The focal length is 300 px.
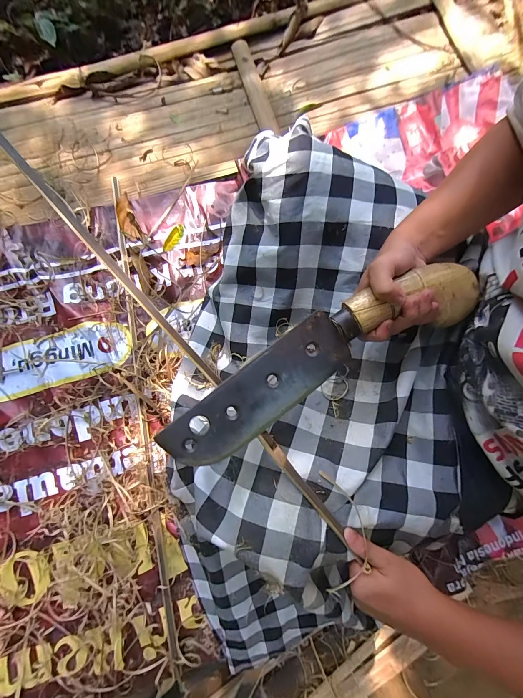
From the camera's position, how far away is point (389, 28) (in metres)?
0.67

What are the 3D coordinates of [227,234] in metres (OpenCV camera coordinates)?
(-0.052, -0.174, 0.455)

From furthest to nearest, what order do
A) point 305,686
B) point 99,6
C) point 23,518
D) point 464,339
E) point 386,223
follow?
point 99,6 > point 305,686 > point 23,518 > point 386,223 > point 464,339

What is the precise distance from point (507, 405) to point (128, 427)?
543 mm

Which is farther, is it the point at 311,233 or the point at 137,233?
the point at 137,233

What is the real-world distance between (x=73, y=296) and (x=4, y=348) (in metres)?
0.15

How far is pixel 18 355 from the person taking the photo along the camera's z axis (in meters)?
0.56

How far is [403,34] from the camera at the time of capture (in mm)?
675

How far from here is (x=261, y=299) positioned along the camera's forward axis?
43.8cm

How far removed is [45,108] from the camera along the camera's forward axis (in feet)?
2.18

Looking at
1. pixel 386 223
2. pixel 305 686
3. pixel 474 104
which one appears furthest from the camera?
pixel 305 686

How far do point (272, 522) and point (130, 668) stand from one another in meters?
0.42

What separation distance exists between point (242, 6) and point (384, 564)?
1.87 meters

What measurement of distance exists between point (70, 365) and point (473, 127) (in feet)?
3.08

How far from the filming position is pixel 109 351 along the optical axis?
547mm

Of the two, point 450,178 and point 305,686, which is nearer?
point 450,178

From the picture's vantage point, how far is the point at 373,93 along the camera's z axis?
0.65 m

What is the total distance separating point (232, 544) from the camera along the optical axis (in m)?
0.33

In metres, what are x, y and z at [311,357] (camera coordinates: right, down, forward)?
(0.053, 0.009, 0.316)

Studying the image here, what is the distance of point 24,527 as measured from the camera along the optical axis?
501 millimetres

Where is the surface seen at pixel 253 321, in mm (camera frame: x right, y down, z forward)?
(-12, -41, 449)

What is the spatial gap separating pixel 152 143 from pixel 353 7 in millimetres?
549

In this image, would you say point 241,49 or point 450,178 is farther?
point 241,49
